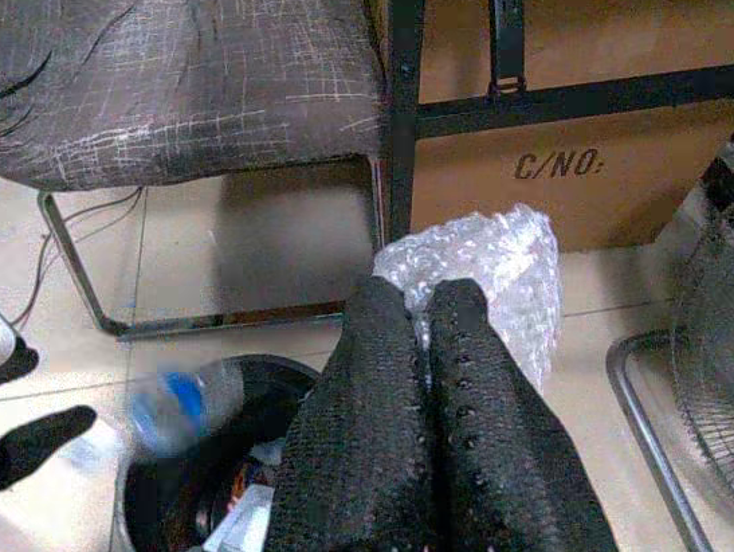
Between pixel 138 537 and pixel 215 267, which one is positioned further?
pixel 215 267

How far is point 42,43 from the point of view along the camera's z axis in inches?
25.31

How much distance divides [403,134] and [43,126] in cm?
40.9

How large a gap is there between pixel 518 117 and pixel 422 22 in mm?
148

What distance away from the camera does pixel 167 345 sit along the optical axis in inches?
35.41

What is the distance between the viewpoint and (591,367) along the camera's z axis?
2.802 ft

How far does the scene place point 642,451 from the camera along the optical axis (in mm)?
781

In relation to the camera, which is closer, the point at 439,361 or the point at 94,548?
the point at 439,361

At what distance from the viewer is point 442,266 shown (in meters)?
0.108

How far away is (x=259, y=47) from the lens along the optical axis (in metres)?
0.648

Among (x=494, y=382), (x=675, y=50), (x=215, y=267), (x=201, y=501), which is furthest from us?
(x=215, y=267)

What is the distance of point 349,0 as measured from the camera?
0.702m

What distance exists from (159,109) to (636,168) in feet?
2.169

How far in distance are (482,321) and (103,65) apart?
72.0cm

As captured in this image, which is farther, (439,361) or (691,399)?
(691,399)

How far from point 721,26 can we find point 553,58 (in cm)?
18.9

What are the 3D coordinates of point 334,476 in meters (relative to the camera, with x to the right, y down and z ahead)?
(-0.003, 0.021, 0.056)

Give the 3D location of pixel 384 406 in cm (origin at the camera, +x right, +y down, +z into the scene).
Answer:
(0.2, 1.5, 6.2)

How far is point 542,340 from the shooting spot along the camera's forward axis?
12.4 centimetres

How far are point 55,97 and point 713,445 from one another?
99.1 cm

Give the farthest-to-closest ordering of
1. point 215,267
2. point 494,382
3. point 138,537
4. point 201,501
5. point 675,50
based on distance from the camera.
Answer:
point 215,267 → point 201,501 → point 675,50 → point 138,537 → point 494,382

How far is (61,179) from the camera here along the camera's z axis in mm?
598

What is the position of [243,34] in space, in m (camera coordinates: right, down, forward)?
(-0.155, -0.303, 0.667)
